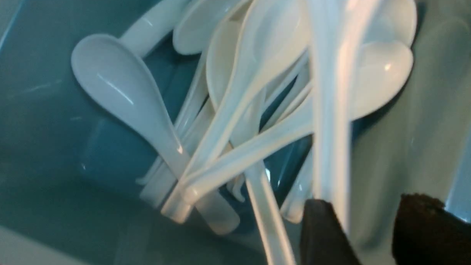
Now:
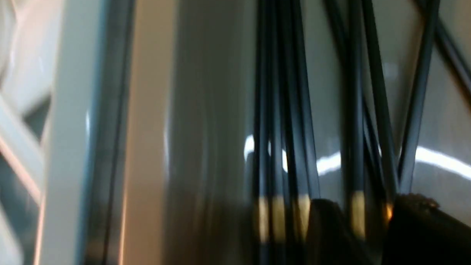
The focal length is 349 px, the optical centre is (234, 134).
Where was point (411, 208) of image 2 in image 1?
on the gripper
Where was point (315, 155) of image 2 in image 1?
out of view
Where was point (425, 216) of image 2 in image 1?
on the gripper
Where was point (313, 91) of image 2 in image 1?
out of view
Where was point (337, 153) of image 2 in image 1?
out of view
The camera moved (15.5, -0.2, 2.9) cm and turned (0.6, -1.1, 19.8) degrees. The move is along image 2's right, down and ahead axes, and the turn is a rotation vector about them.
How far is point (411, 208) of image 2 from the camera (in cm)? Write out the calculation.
Match in image 1: it moves with the camera, so can't triangulate
Estimated depth ≈ 9.9 cm
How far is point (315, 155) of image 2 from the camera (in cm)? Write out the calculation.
Match in image 1: out of view, so can't triangulate
Estimated depth ≈ 15.9 cm
